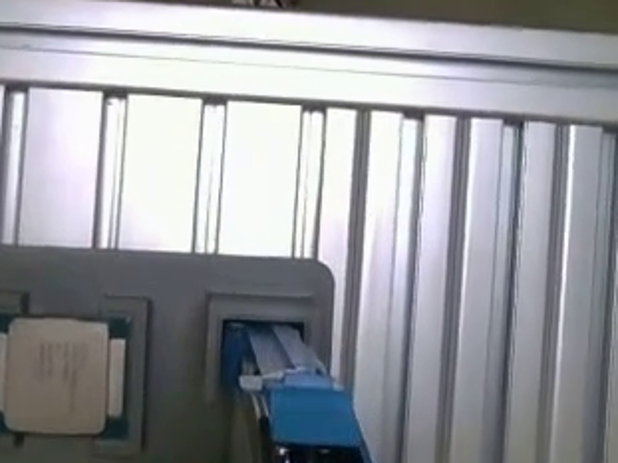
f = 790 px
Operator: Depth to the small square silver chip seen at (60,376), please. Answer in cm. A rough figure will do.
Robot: Roughly 28cm.
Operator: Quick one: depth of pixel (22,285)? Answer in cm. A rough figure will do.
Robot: The camera is 29cm from pixel (22,285).
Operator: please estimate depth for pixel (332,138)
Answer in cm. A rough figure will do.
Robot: The depth is 31cm.
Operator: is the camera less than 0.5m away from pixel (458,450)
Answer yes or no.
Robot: yes
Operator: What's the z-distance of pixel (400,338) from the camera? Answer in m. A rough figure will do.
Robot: About 0.31m.
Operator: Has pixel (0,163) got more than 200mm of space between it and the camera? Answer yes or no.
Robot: yes
